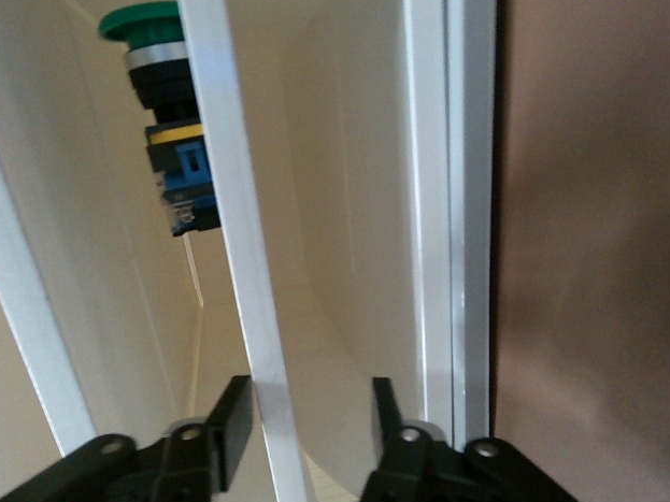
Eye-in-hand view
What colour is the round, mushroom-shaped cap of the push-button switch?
Green
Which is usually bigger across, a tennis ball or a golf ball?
A tennis ball
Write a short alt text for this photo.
A robot gripper's black fingers in front of pale panels and white bars, with a push-button switch at the upper left.
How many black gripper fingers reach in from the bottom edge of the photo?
Two
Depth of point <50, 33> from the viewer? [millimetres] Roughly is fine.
165
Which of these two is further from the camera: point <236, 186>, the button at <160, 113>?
button at <160, 113>
